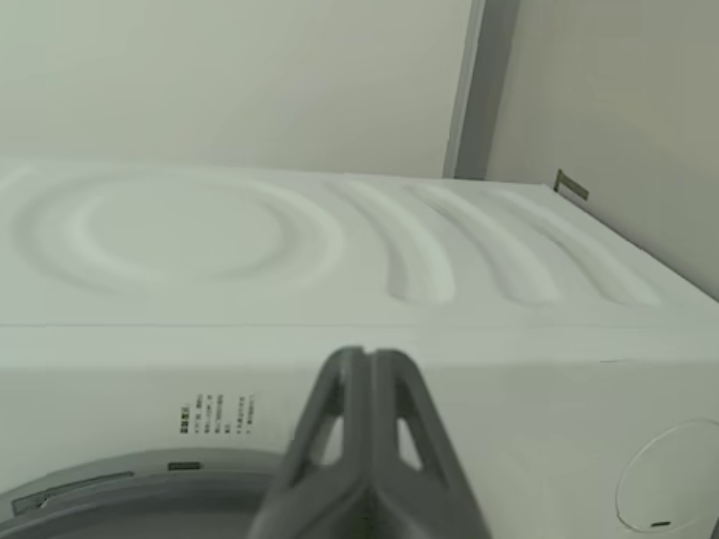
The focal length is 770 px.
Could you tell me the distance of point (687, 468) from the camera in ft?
1.892

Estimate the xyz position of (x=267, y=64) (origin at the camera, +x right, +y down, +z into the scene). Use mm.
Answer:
(-120, -263, 1011)

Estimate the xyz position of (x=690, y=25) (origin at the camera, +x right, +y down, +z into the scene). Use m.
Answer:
(0.287, -0.213, 0.702)

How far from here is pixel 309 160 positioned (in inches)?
41.89

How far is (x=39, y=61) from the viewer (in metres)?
0.932

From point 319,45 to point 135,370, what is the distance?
67.8 cm

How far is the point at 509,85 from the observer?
1007 millimetres

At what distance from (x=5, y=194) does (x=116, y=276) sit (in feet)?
0.593

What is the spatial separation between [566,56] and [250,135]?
405 millimetres

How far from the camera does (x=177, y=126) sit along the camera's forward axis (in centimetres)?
100.1

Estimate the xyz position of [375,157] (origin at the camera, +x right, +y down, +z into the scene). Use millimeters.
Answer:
(19, -158, 1091)

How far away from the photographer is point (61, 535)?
0.428m

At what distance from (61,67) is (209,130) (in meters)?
0.189

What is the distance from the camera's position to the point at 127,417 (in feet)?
1.480

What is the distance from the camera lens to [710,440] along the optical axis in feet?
1.875

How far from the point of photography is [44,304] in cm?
48.7
